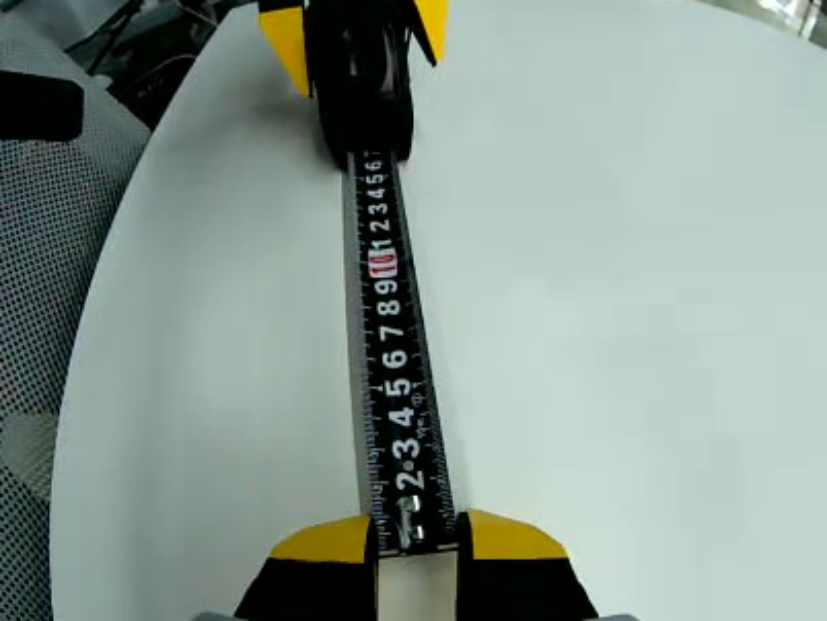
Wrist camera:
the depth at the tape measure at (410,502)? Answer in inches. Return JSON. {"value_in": 4.4}
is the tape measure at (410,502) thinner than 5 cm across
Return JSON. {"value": true}
